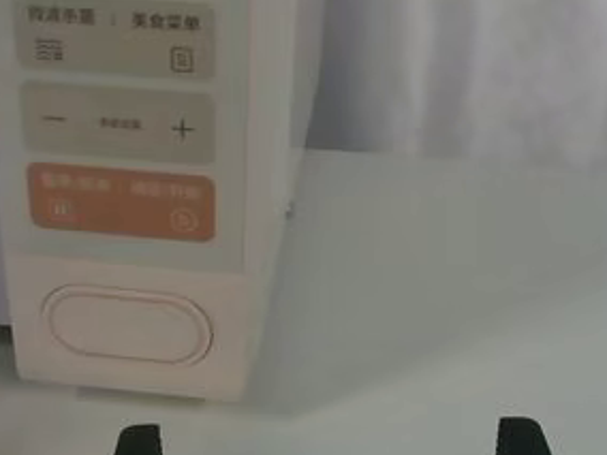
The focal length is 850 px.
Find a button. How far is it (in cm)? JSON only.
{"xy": [127, 330], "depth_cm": 28.0}
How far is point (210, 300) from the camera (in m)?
0.27
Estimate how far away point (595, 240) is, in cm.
43.4
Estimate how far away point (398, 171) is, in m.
0.50
